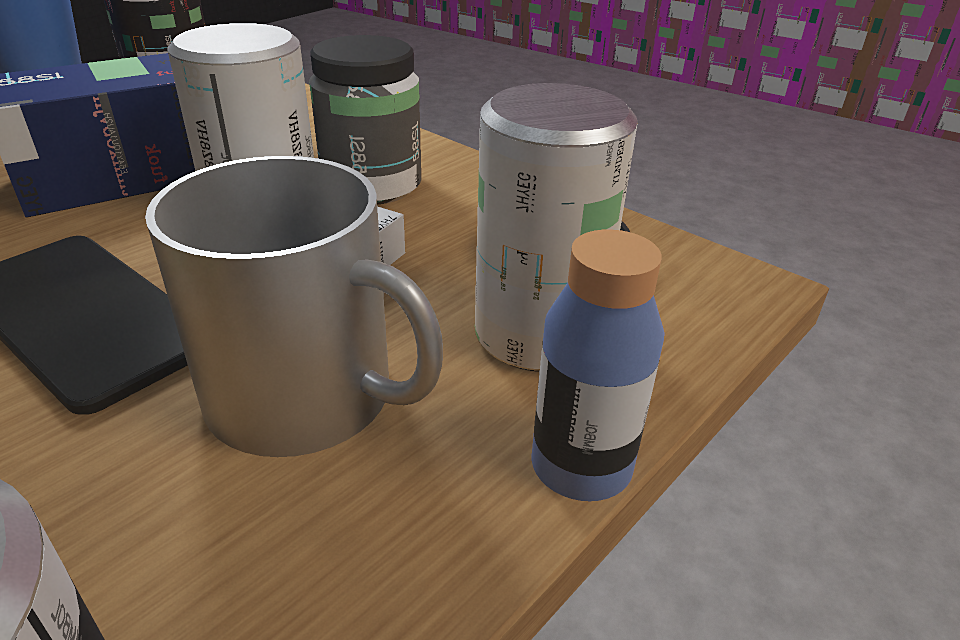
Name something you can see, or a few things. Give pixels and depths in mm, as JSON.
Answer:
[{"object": "can", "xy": [241, 92], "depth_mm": 390}]

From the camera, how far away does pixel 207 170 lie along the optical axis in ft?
0.95

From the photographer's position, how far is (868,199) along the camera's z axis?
7.297 ft

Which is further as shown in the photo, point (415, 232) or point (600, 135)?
point (415, 232)

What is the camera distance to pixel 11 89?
17.27 inches

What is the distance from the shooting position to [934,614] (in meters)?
1.07

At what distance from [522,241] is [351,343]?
8.4 centimetres

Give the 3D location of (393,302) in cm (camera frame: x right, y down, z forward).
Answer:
(-4.8, -1.0, 38.6)

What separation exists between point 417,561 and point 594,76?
3.21 m

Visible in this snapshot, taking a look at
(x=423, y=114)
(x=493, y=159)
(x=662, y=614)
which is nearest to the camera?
(x=493, y=159)

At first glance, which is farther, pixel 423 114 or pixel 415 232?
pixel 423 114

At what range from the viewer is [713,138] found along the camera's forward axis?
2.61 metres

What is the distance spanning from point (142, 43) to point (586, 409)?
1.695 ft

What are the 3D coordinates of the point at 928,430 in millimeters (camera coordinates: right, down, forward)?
(893, 220, 1390)

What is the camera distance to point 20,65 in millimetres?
563

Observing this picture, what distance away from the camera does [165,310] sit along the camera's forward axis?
36.1 cm

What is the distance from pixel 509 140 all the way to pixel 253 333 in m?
0.12

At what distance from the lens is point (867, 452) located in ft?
4.39
